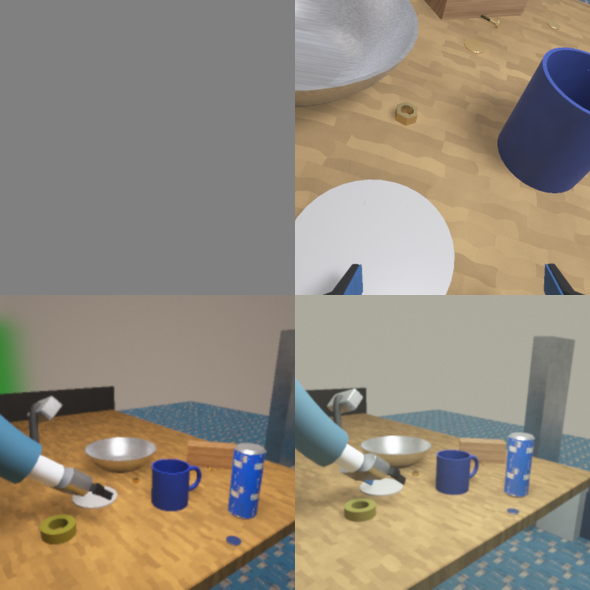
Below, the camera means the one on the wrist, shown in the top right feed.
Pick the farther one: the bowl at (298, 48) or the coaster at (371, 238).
Probably the bowl.
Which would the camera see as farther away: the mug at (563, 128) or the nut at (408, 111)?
The nut, it's more distant.
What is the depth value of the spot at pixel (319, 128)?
About 23.5 cm from the camera.
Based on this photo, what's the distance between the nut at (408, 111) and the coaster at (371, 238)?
It comes to 11.1 cm.
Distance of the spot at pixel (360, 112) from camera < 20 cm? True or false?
False
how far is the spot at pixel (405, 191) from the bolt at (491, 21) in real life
approx 26.7 cm
